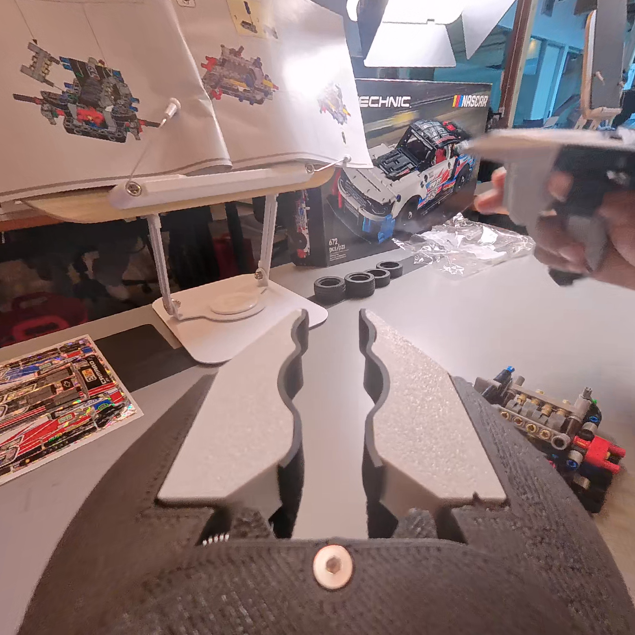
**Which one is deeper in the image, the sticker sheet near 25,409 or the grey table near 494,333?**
The grey table.

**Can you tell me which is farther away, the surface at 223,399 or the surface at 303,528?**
The surface at 303,528.

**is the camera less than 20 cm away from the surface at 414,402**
Yes.

